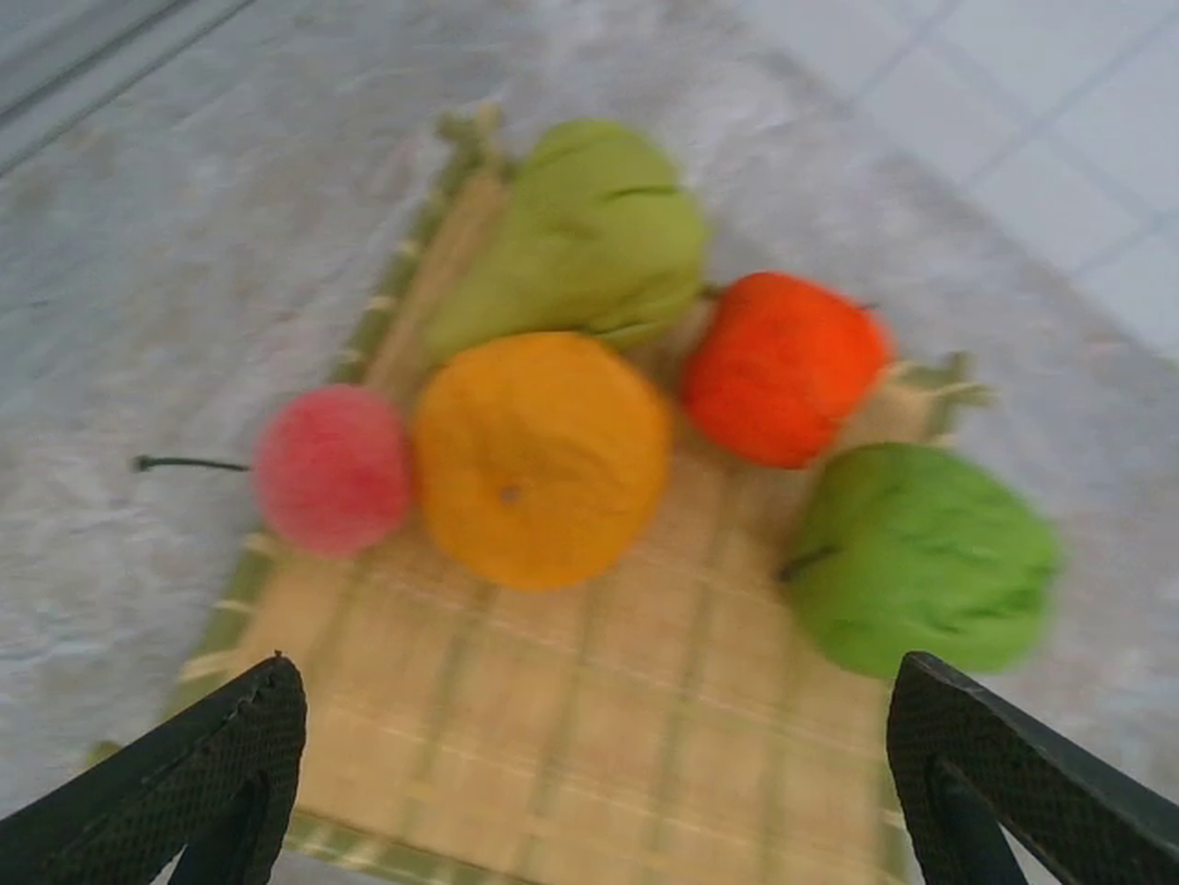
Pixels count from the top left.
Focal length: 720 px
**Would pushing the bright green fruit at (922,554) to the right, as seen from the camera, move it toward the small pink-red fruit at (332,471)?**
No

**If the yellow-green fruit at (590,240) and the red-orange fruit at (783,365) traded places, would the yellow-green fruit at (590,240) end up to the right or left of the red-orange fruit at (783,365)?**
Right

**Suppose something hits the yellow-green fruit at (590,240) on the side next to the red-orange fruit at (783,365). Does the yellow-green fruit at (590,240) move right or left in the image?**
Left

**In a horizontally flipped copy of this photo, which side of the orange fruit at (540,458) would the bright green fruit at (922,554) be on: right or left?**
Left

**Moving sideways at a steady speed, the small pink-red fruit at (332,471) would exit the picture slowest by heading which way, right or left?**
Right

